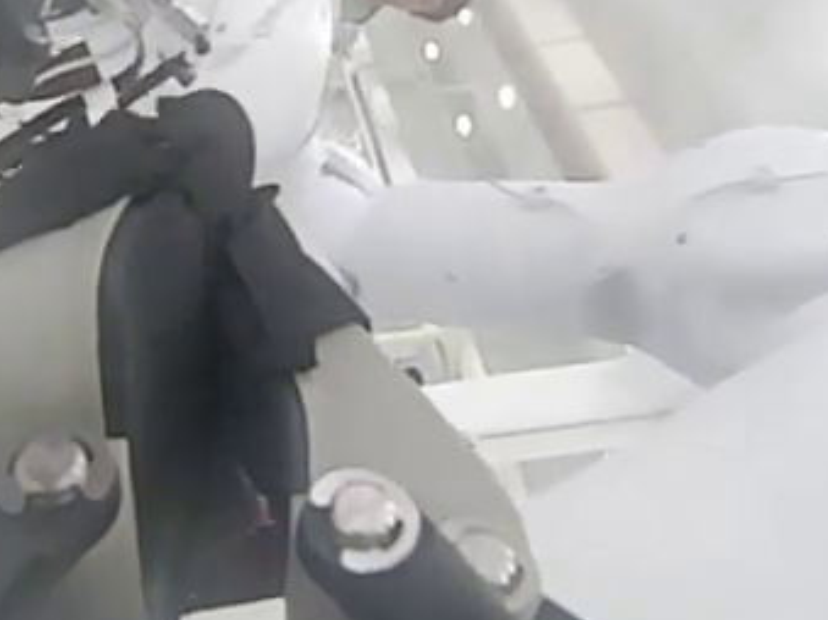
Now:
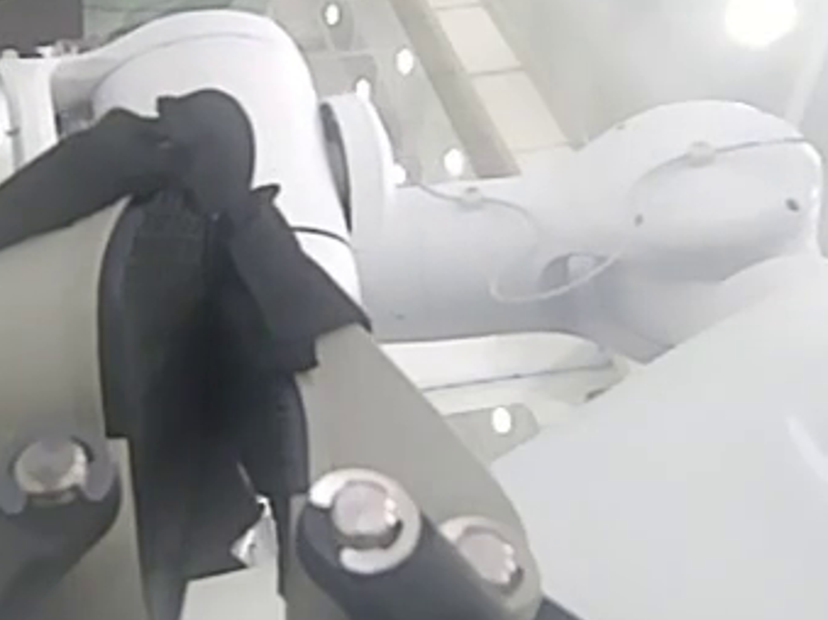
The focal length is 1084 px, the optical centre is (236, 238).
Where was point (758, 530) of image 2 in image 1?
[810, 561]
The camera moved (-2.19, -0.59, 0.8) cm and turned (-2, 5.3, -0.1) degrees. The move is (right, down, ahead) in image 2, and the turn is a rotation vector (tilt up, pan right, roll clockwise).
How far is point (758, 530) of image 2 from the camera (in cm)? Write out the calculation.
Same point in image 1: (810, 561)
Lens distortion: small
With the camera's turn undone = (810, 561) rotated by (2, -5.3, 0.1) degrees = (682, 508)
Disparity in x = 682 - 758 = -76 px
Pixels from centre = 682 - 236 = 446 px
Depth = (focal length * move right - pixels from centre * move ahead) / disparity = (1084 * (-2.19) - 446 * 0.8) / (-76) = (-2373.96 - 356.8) / (-76) = -2730.76 / (-76) = 35.9 cm
